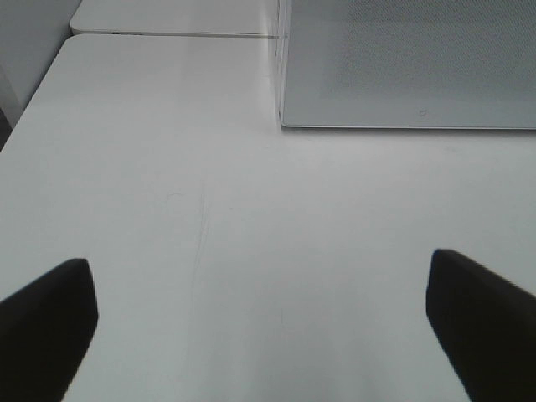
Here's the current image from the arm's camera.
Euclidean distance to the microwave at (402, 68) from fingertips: 40 cm
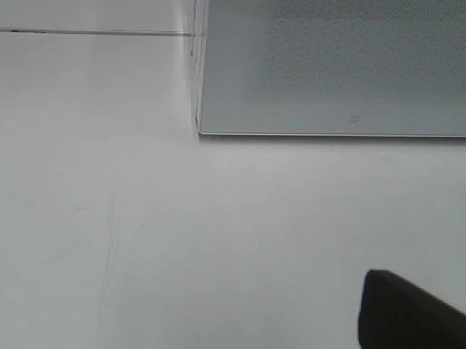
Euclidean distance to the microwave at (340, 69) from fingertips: 41 cm
